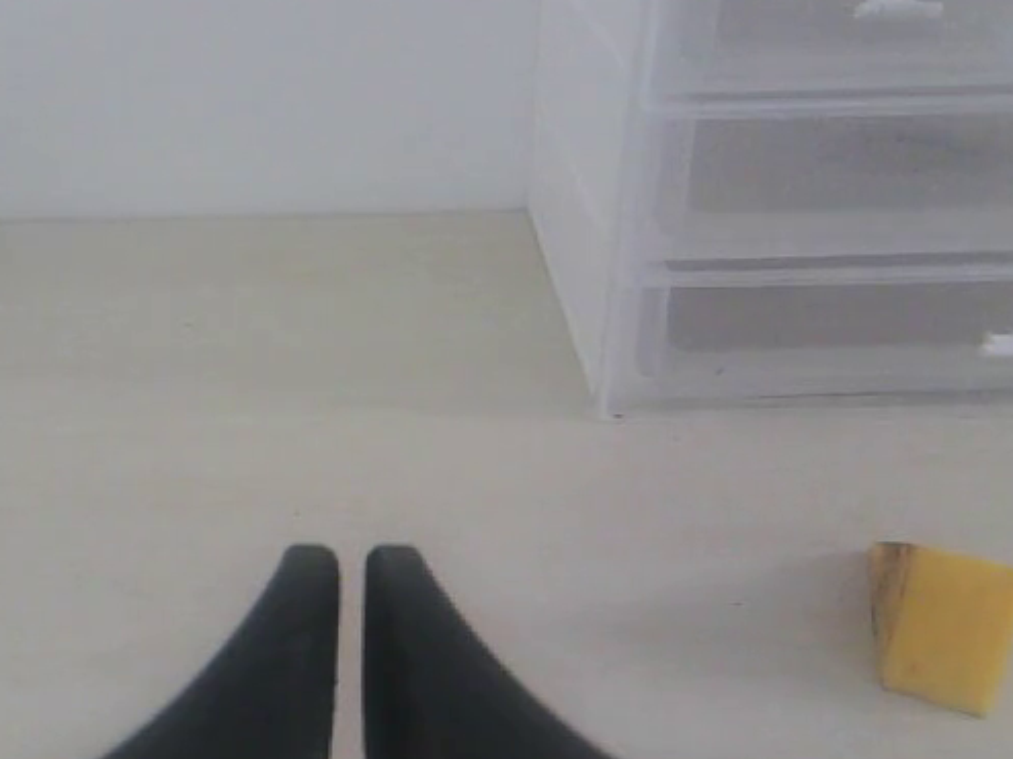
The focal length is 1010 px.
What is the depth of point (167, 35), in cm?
62.8
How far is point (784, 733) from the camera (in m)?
0.326
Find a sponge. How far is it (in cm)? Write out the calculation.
Pixel: (942, 624)
Opposite edges: (920, 700), (952, 552)
Apparent span = sqrt((952 - 920)^2 + (700 - 552)^2) = 151 px
Real span ≈ 5.1 cm
Depth = focal length * real span / apparent span = 1010 * 5.1 / 151 = 34.1 cm
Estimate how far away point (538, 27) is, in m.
0.622
